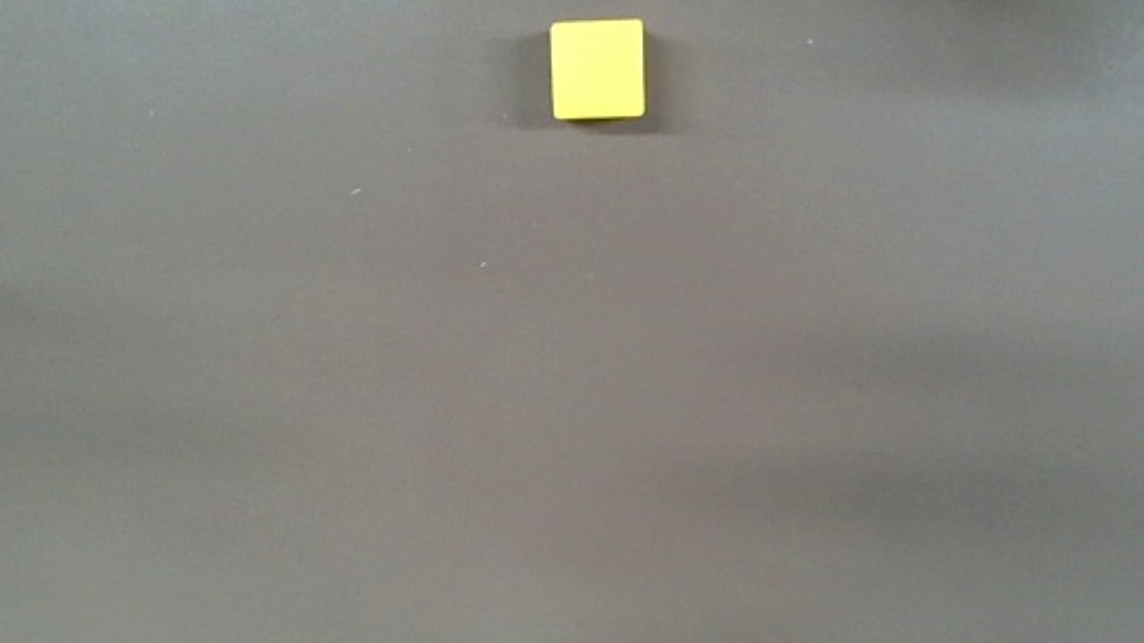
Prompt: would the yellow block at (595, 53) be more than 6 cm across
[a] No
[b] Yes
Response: a

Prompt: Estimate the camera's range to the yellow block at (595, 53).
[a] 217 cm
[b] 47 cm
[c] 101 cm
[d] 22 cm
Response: b

